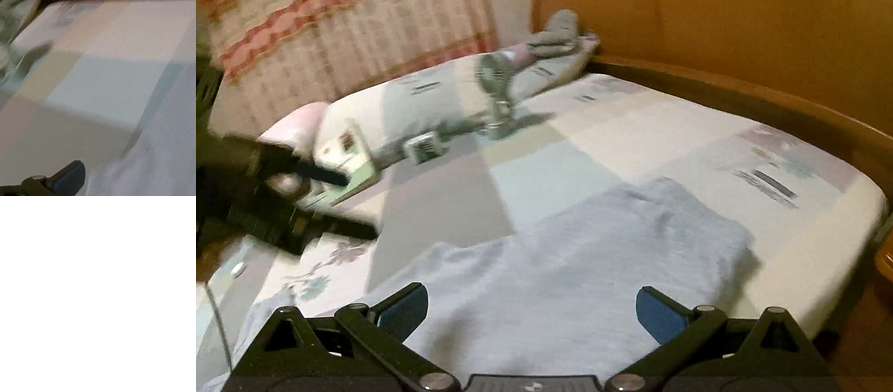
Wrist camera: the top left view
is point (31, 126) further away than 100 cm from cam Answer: No.
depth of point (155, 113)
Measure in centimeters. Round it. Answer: About 39 cm.
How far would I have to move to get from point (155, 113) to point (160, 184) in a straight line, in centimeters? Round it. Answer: About 13 cm.
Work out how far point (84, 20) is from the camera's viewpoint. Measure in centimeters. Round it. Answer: About 78 cm.
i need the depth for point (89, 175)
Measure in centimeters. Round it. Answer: About 34 cm.
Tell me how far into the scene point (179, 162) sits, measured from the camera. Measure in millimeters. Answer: About 313 mm.
